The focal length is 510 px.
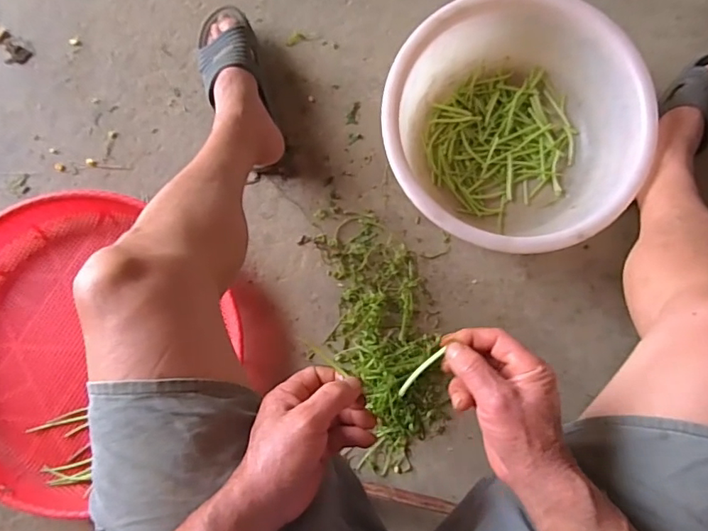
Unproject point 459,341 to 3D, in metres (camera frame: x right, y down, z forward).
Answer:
(0.088, 0.064, 0.422)

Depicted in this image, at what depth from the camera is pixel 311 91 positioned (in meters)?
0.853

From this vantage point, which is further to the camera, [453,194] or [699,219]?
[453,194]

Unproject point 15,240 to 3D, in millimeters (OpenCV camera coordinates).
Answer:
(-514, -36, 788)

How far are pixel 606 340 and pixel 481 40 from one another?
0.503 meters

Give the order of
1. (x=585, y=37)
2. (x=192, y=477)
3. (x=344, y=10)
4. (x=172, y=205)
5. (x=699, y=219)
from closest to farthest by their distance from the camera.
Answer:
(x=192, y=477), (x=172, y=205), (x=699, y=219), (x=585, y=37), (x=344, y=10)

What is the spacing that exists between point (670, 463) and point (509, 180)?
20.34 inches

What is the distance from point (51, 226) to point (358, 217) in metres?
0.474

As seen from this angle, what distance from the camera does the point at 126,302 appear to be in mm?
409

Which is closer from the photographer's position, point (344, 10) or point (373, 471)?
point (373, 471)

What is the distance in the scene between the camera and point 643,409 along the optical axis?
43.0 centimetres

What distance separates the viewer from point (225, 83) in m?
0.755

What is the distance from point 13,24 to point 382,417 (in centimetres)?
85.6

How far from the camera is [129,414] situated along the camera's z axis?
15.37 inches

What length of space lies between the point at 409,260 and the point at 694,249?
1.251 feet

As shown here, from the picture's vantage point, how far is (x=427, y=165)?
0.833 metres

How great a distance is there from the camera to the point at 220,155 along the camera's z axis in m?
0.644

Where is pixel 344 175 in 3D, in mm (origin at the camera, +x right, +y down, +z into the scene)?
(-15, -141, 834)

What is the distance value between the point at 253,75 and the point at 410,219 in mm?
320

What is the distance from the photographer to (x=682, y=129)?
0.740 m

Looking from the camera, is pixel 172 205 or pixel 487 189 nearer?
pixel 172 205

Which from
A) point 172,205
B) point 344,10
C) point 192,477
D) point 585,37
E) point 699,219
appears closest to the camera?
point 192,477

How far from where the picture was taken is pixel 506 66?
844 millimetres
